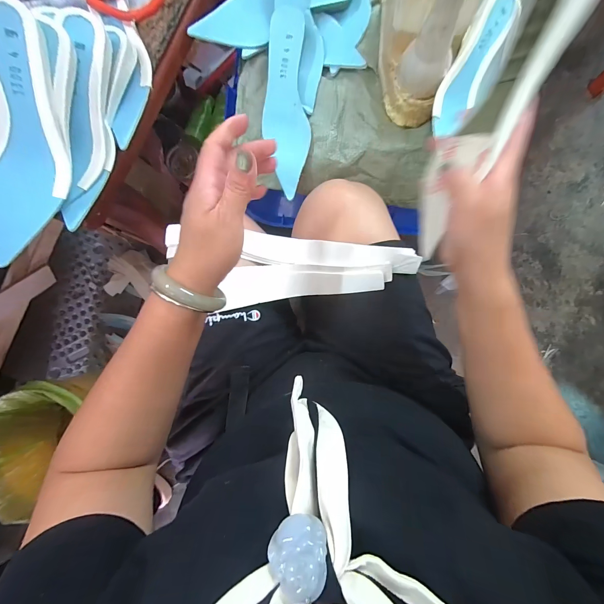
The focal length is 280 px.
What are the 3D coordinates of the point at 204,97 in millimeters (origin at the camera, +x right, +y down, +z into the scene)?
(-252, -534, 734)

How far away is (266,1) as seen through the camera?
0.43 metres

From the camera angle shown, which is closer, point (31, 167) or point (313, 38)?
point (31, 167)

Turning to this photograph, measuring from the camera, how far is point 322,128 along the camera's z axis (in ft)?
1.44

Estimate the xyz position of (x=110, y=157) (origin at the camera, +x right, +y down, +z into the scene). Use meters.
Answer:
(-0.243, -0.185, 0.366)

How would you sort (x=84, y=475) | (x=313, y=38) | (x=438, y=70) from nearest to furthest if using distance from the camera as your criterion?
(x=84, y=475) → (x=438, y=70) → (x=313, y=38)

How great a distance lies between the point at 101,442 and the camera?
0.823 feet

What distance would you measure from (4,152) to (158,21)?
0.878ft

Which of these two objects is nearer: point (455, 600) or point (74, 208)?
point (455, 600)

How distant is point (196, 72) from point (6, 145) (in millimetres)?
564

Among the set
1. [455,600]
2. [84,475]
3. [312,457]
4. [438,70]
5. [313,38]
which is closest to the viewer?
[455,600]

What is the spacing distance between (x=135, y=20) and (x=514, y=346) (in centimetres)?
61.4

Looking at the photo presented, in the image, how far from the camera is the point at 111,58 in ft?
1.15

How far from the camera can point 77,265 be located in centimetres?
86.5

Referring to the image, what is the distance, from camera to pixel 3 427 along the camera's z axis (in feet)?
2.11

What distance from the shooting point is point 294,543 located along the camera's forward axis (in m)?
0.15

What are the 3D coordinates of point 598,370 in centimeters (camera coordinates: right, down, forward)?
(90.2, 20.5, 81.3)

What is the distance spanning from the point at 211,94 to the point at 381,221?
2.134ft

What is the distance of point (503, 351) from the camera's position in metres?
0.27

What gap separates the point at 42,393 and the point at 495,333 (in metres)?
0.83

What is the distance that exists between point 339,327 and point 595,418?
99.5 centimetres

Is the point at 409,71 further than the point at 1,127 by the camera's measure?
Yes

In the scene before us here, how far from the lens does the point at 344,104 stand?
0.43 metres
